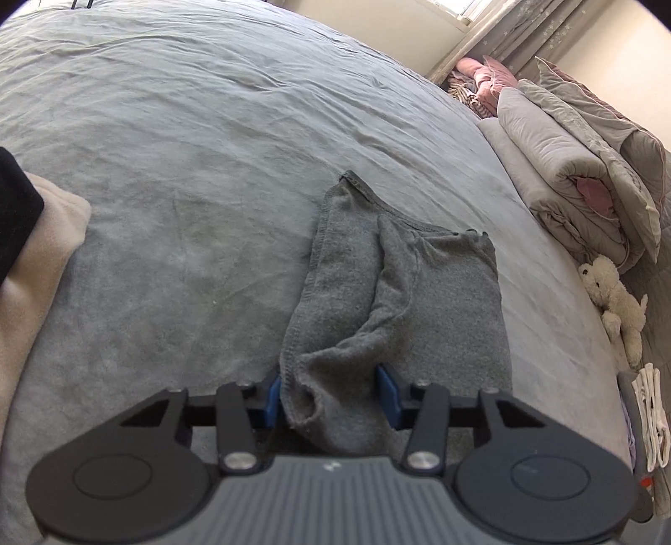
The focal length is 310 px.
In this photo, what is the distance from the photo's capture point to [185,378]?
0.136 m

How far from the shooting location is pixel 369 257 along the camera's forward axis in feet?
0.699

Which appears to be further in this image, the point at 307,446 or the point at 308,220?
the point at 308,220

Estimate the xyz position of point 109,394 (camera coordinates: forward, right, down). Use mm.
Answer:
(112, -101, 46)

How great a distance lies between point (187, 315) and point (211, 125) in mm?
196

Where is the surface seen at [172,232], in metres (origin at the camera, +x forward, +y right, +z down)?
(0.173, -0.098, -0.039)

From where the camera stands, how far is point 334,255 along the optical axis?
20.8 cm

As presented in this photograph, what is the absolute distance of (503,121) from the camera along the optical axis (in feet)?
2.679

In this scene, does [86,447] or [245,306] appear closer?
[86,447]

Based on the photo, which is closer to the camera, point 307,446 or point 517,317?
point 307,446

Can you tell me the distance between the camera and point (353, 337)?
0.166 meters

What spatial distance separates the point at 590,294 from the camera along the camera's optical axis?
57.2cm

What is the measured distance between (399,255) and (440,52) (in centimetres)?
238.2

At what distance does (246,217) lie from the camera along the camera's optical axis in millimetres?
206

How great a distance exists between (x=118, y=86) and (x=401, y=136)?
0.416m

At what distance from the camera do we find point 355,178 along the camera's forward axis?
0.260m

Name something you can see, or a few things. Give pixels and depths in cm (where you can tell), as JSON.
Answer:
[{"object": "grey bedsheet", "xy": [188, 176], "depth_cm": 20.2}, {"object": "white plush toy", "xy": [614, 302]}]

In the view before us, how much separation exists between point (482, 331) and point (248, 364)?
0.167 m
